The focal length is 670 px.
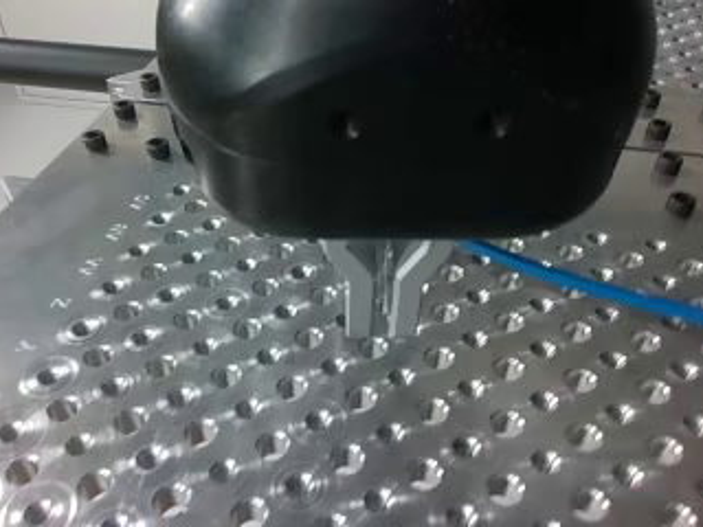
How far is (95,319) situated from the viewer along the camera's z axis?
21.1 centimetres

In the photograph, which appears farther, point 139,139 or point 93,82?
point 93,82

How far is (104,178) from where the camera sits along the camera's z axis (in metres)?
0.28

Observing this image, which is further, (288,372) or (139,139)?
(139,139)

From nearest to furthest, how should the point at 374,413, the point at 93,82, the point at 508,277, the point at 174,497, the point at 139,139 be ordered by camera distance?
the point at 174,497 < the point at 374,413 < the point at 508,277 < the point at 139,139 < the point at 93,82

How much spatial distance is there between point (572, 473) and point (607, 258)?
9.3 centimetres

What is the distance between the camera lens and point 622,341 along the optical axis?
0.21 metres

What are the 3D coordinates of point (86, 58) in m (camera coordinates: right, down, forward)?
(-0.174, -0.135, 0.437)

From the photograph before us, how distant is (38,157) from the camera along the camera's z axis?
1637mm

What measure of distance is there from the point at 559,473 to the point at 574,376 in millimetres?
34

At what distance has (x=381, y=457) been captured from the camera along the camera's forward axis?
173 mm

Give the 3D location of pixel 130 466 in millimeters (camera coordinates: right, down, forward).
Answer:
(-57, 52, 169)

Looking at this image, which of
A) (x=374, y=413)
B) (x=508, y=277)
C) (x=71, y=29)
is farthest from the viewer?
(x=71, y=29)

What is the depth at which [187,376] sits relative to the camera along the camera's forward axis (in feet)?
0.63

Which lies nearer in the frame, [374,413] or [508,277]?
[374,413]

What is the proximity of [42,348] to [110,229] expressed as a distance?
6.1cm

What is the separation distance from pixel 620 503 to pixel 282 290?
0.384 ft

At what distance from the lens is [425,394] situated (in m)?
0.19

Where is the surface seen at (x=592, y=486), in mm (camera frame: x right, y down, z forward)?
(60, 56, 168)

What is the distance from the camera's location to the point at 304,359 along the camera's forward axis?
7.84 inches

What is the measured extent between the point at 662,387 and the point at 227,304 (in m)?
0.13

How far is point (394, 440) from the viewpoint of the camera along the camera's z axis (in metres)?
0.18

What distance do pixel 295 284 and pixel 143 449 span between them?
0.248ft
